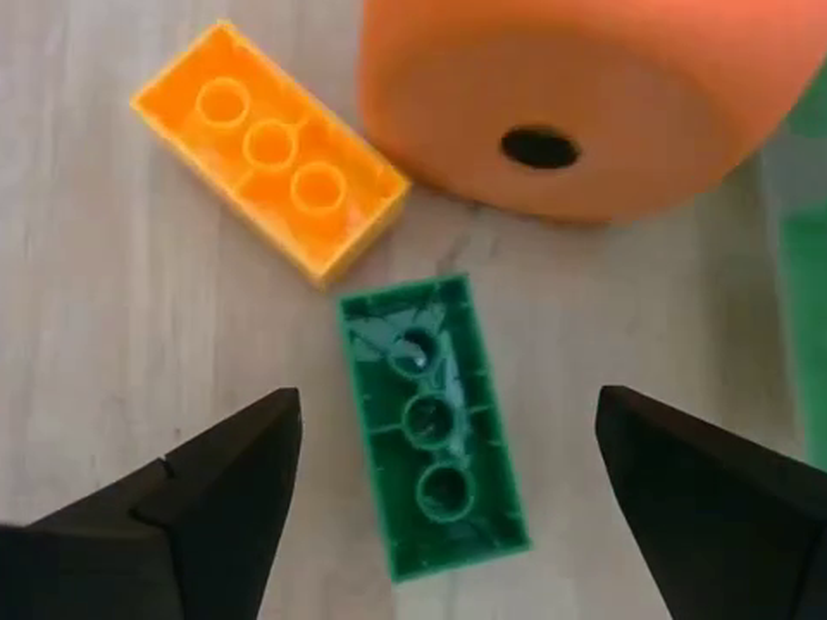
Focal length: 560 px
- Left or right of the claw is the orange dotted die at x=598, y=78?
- Right.
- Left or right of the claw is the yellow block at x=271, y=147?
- Left.
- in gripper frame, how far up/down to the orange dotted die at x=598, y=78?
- 6.0 centimeters up.
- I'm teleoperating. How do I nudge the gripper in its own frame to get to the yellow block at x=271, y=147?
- 4.0 centimeters left / 4.6 centimeters up / 4.7 centimeters forward.
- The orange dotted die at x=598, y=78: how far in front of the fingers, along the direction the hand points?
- 0.7 centimeters.
